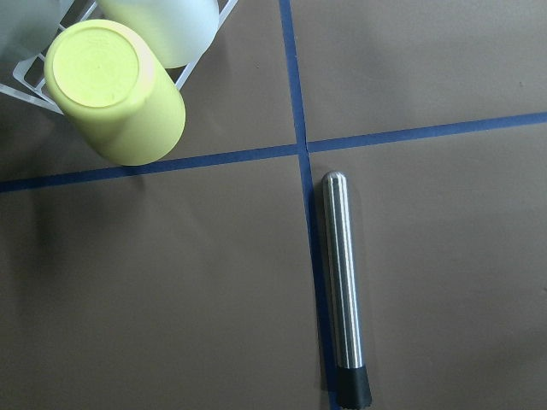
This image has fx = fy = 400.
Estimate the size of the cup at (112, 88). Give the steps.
True size: about 9.6 cm
Opposite edges: (67, 28), (162, 155)
Size in pixels = sqrt((162 - 67)^2 + (155 - 28)^2) = 159 px
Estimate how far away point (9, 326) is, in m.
0.367
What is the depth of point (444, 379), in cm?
36.6
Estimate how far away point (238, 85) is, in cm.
36.2
